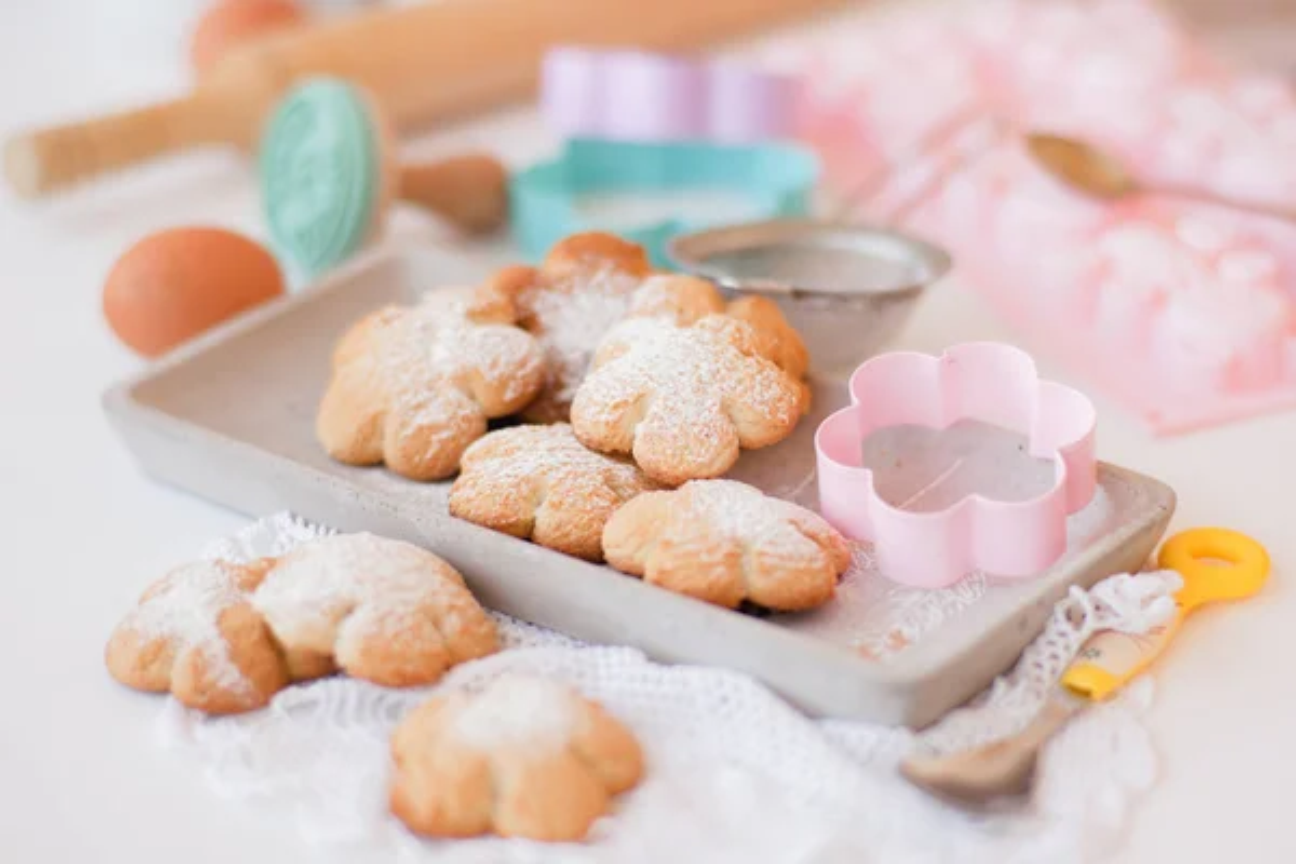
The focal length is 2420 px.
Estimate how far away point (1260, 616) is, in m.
0.586
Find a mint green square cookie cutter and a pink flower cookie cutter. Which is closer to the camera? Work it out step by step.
Mint green square cookie cutter: at (655, 176), depth: about 82.8 cm
Pink flower cookie cutter: at (973, 515), depth: about 56.5 cm
Compare the depths: 56.5 < 82.8
Closer to the camera: pink flower cookie cutter
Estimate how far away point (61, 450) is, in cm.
69.7
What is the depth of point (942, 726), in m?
0.538
